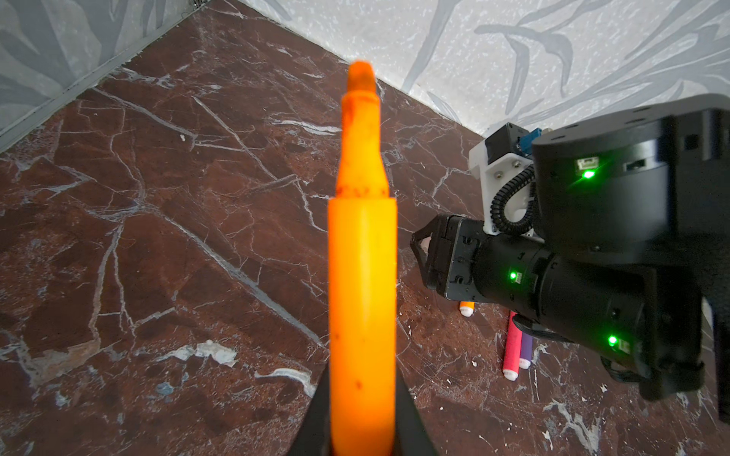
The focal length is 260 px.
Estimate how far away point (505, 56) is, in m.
0.454
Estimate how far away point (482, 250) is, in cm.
21.2
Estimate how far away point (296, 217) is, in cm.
29.1
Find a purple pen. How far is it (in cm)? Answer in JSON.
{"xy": [525, 350], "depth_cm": 31.3}
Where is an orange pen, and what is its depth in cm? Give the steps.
Location: (362, 276)
Edges: (328, 258), (397, 258)
Apparent size = 397 - 328 = 69 px
Physical size ≈ 1.4 cm
Distance from the camera = focal length · physical size / apparent size = 260 · 1.4 / 69 = 5.3 cm
